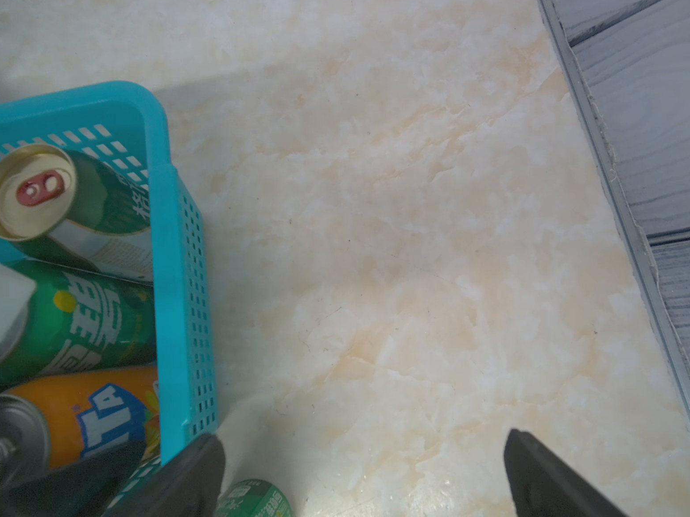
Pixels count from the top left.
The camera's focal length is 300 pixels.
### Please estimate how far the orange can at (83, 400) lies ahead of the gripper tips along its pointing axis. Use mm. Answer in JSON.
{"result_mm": 51}

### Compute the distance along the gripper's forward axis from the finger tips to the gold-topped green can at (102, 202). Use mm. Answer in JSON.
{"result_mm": 107}

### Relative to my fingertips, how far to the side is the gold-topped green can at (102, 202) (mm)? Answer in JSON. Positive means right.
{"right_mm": -154}

